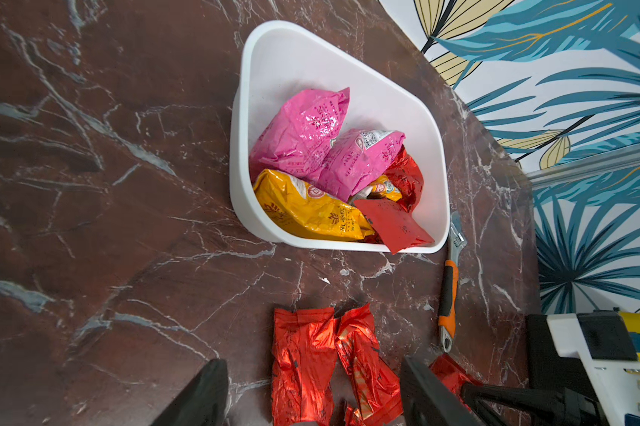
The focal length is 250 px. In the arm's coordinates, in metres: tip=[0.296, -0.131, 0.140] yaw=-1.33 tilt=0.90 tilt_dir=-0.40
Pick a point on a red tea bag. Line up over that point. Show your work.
Red tea bag: at (304, 352)
Going straight down, the gripper lands at: (214, 324)
Error right in the image ≈ 0.066 m
Error up in the image ≈ -0.022 m
Image right, in the arm's axes = (cos(yaw), sin(yaw)) = (cos(-1.33), sin(-1.33)) = (0.238, -0.971)
Image up, in the arm's axes = (-sin(yaw), cos(yaw)) = (0.971, 0.238)
Move = error right · image right + error up · image up = 0.066 · (0.238, -0.971) + (-0.022) · (0.971, 0.238) = (-0.006, -0.069) m
New position = tip + move = (0.296, -0.131) + (-0.006, -0.069) = (0.290, -0.200) m
Length of the move = √((-0.006)² + (-0.069)²) = 0.069 m
Already lined up (within 0.02 m)? 0.069 ≥ 0.02, so no
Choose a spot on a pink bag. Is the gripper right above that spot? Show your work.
Pink bag: at (292, 146)
Going straight down, the gripper lands at: (214, 324)
Error right in the image ≈ 0.031 m
Error up in the image ≈ 0.124 m
Image right, in the arm's axes = (cos(yaw), sin(yaw)) = (cos(-1.33), sin(-1.33)) = (0.238, -0.971)
Image up, in the arm's axes = (-sin(yaw), cos(yaw)) = (0.971, 0.238)
Move = error right · image right + error up · image up = 0.031 · (0.238, -0.971) + 0.124 · (0.971, 0.238) = (0.128, -0.001) m
New position = tip + move = (0.296, -0.131) + (0.128, -0.001) = (0.424, -0.132) m
Length of the move = √(0.128² + (-0.001)²) = 0.128 m
Lined up (within 0.02 m)? 0.128 ≥ 0.02, so no
